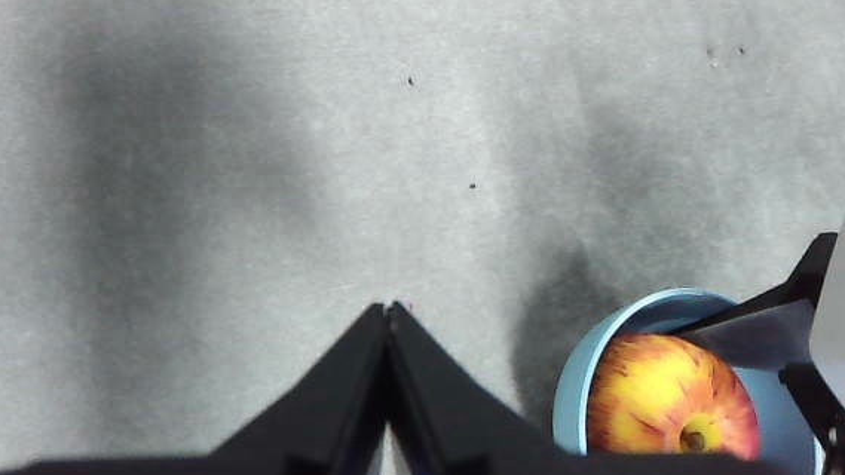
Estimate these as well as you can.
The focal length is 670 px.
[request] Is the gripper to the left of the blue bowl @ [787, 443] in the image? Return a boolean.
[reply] True
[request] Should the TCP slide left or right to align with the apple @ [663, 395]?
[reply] The answer is right.
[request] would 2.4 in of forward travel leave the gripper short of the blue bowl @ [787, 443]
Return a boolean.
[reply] True
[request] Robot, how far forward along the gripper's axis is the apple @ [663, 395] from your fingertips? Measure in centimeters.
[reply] Roughly 11.7 cm ahead of the tips.
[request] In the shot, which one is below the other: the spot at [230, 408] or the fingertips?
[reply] In the shot, the spot at [230, 408] is below the fingertips.
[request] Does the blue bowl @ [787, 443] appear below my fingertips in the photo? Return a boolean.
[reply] True.
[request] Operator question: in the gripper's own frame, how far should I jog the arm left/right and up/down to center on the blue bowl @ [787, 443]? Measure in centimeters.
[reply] You'd move 17.4 cm to the right and 13.7 cm down.
